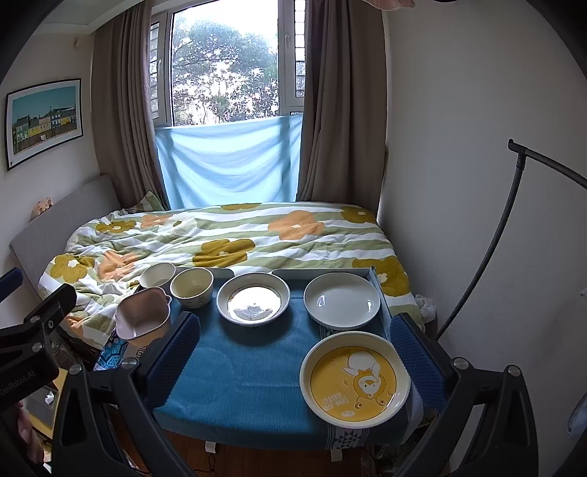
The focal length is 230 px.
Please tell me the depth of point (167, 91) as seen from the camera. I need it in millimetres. 1210mm
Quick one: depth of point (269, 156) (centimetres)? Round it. 144cm
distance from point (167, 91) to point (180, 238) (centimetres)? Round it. 123cm
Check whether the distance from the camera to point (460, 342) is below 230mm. no
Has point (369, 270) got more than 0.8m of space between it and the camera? no
